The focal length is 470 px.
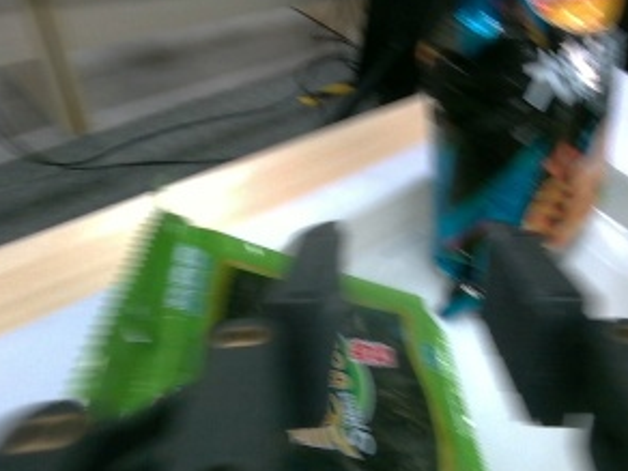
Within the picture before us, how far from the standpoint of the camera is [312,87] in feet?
5.69

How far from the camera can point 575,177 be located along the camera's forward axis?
0.23 metres

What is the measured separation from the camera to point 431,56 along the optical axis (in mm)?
211

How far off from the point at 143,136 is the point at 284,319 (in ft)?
4.86

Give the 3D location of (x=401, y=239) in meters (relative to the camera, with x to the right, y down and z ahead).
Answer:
(0.055, 0.003, 0.288)

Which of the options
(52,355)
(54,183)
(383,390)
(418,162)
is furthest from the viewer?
(54,183)

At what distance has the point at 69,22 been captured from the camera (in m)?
1.21

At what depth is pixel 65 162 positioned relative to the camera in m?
1.33

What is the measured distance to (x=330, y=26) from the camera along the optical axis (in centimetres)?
199.7

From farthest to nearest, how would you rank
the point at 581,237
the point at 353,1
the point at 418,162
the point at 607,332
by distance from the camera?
1. the point at 353,1
2. the point at 418,162
3. the point at 581,237
4. the point at 607,332

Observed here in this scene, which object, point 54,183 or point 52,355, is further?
point 54,183

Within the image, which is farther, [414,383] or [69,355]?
[69,355]

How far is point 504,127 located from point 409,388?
12.1 cm

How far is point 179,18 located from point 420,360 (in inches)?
56.52

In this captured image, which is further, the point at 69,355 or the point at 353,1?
the point at 353,1

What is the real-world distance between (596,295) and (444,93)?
165mm

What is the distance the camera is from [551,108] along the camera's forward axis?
0.20m

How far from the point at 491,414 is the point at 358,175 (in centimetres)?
19.1

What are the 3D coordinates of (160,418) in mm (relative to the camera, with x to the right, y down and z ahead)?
(-20, 24, 64)

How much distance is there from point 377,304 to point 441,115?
94 millimetres

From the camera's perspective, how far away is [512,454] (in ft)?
0.67

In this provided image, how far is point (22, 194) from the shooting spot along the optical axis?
1.24 m

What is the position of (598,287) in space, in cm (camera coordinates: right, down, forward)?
(17.9, 3.3, 27.5)
